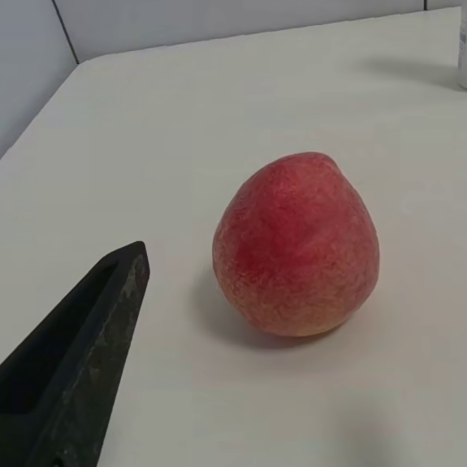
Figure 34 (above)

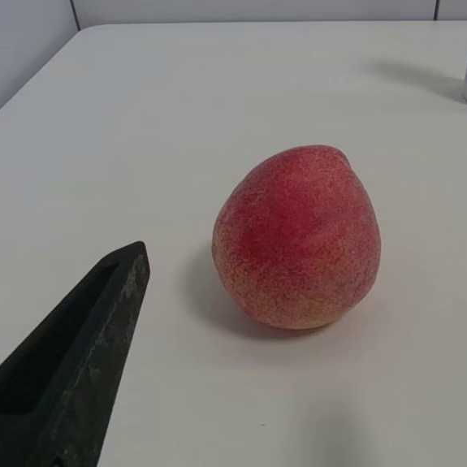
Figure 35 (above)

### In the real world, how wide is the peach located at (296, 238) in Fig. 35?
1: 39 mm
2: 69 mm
2

